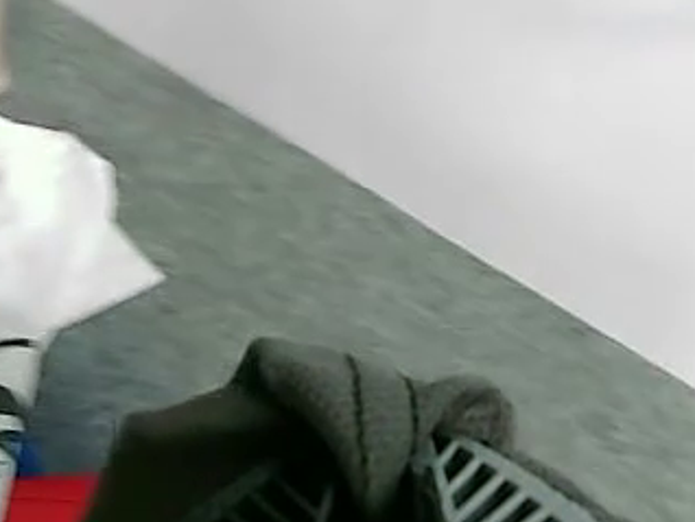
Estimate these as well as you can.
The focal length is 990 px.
farther one between point (451, 88) and point (99, 409) - Point (451, 88)
depth of point (49, 219) - 48 cm
viewer distance to point (309, 302) - 51 cm
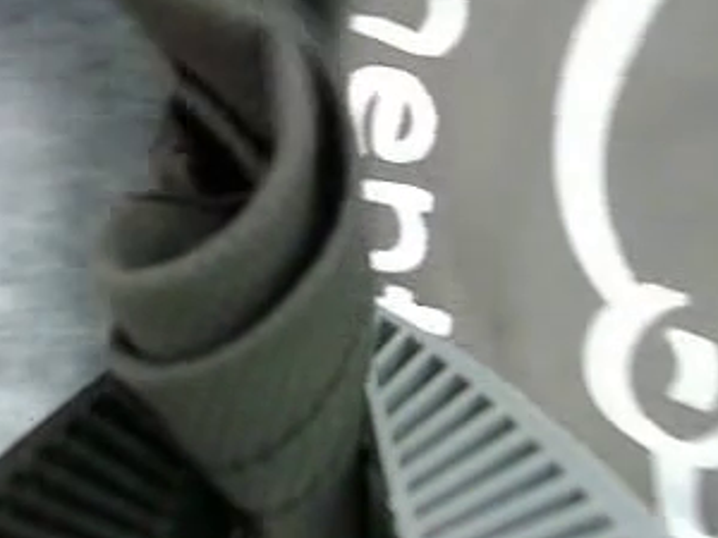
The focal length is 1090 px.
farther one between point (575, 51) and point (281, 223) - Point (575, 51)
depth of point (345, 417) - 10 cm
viewer distance to point (695, 182) - 14 cm
